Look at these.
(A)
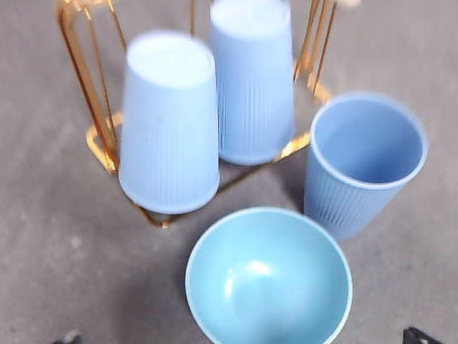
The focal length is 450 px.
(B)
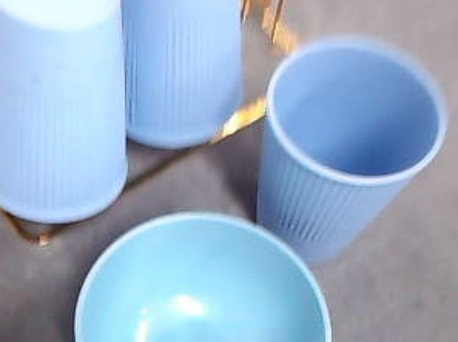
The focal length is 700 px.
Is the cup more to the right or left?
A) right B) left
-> A
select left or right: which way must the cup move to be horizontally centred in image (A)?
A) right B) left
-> B
